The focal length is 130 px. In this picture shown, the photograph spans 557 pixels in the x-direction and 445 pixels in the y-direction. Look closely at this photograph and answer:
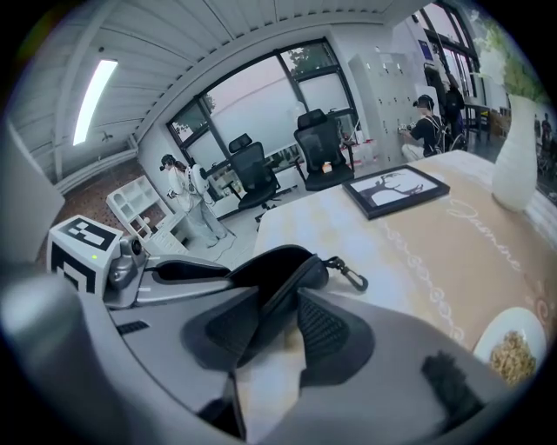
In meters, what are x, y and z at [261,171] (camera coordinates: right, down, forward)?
(-0.266, -0.712, 1.705)

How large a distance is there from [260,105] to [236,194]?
5.730ft

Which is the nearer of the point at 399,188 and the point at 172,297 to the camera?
the point at 172,297

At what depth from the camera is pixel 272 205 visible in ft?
6.887

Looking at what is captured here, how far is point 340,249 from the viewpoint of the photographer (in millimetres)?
187

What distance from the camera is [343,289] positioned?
140 mm

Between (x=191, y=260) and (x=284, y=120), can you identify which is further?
(x=284, y=120)

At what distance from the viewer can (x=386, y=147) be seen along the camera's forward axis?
1555 mm

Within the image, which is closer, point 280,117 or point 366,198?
point 366,198

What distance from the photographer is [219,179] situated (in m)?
2.711

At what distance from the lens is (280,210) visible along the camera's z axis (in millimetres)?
362

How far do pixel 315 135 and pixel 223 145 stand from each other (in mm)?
1871

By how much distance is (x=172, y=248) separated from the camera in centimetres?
208.0

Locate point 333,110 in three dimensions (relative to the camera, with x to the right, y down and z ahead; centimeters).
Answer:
(97.4, -209.5, 188.4)

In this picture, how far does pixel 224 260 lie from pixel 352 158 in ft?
6.520

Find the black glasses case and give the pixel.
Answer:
[278, 265]

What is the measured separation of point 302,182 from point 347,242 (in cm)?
225.0

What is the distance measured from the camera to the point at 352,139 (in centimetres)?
200.8
